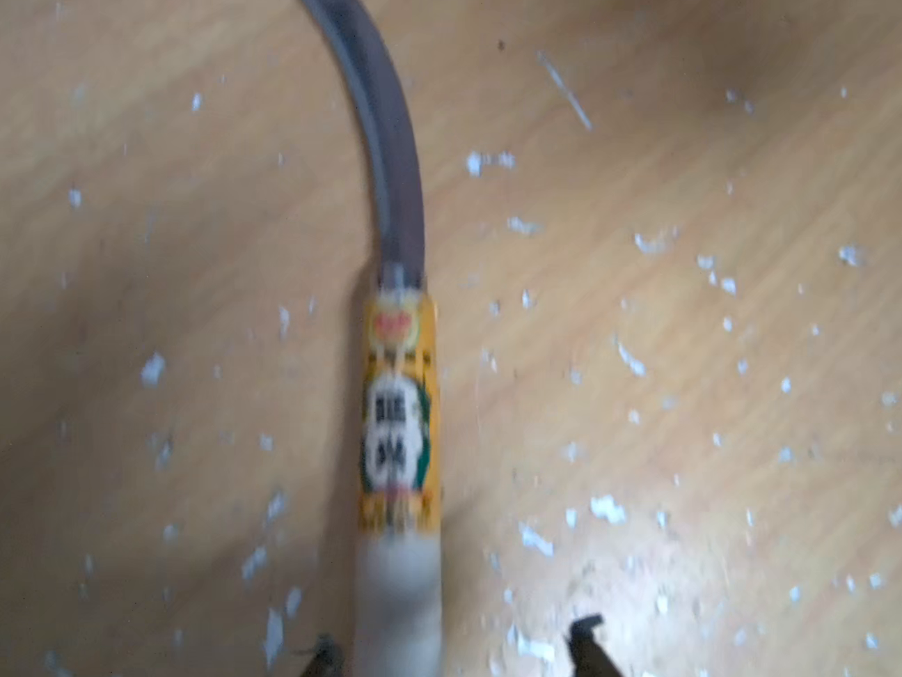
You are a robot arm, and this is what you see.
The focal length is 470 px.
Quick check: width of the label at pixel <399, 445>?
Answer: 0.021 metres
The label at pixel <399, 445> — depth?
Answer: 0.123 metres
